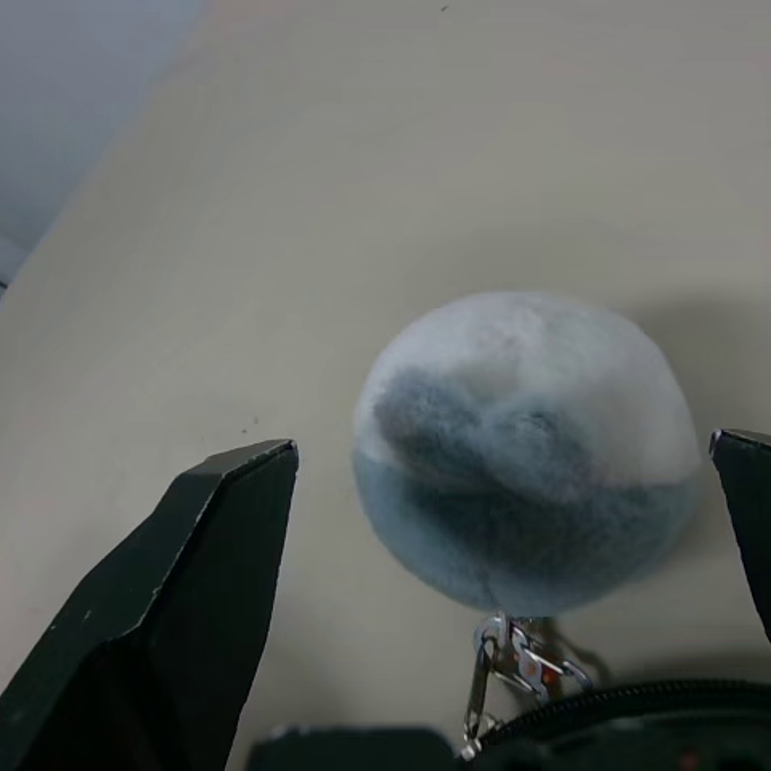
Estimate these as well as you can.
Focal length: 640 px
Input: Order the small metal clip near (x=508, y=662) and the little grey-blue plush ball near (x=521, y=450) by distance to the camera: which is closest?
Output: the little grey-blue plush ball
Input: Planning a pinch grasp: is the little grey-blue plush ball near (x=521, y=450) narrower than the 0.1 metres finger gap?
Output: yes
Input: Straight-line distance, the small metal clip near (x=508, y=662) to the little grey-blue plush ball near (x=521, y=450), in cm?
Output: 6.8 centimetres
